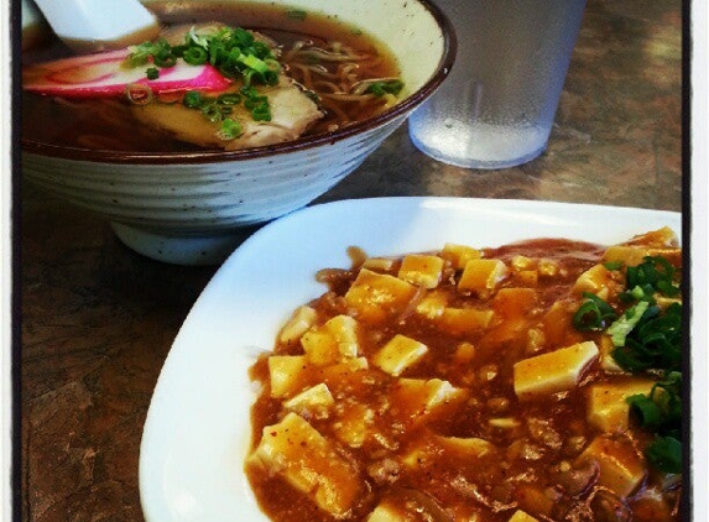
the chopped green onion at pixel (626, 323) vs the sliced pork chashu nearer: the chopped green onion
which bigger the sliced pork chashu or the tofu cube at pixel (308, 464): the sliced pork chashu
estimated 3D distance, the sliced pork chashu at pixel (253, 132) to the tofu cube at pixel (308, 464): 14.1 cm
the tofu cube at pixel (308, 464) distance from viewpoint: 31.2 cm
